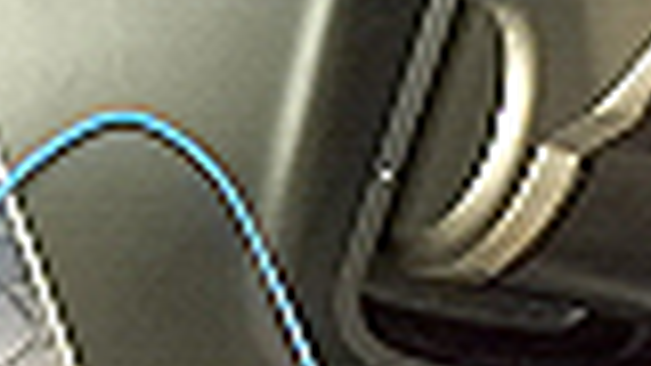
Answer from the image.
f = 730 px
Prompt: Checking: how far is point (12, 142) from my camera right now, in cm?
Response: approx. 27.2 centimetres

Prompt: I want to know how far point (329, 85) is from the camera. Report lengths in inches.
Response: approx. 12.4 inches

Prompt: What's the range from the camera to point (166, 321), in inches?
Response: approx. 11.9 inches

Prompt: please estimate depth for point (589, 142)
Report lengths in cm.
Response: approx. 25.2 centimetres

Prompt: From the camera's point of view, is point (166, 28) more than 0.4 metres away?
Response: no

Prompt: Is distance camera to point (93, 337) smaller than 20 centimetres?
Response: no

